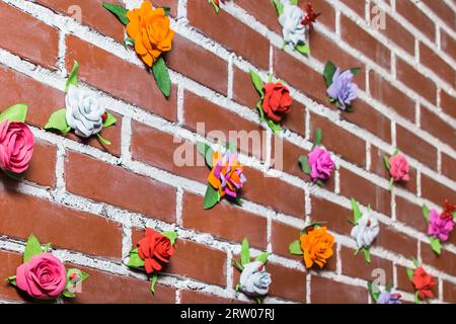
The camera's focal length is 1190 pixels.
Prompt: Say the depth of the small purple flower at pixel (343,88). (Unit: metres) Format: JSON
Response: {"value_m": 2.41}

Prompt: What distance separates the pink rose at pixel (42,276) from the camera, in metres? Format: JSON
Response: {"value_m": 1.70}

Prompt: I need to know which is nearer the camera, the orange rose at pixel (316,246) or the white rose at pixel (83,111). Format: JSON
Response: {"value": "white rose"}

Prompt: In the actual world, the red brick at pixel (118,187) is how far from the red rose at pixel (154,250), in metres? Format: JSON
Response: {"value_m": 0.12}

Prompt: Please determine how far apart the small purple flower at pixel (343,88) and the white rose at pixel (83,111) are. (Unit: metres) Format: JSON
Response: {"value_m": 0.78}

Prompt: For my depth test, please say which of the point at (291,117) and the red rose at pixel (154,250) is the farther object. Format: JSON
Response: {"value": "point at (291,117)"}

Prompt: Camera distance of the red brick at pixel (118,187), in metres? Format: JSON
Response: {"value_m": 1.85}

